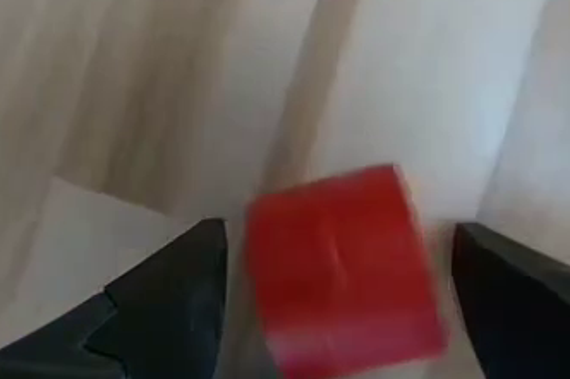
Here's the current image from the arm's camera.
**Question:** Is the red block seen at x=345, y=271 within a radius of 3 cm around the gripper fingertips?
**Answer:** Yep.

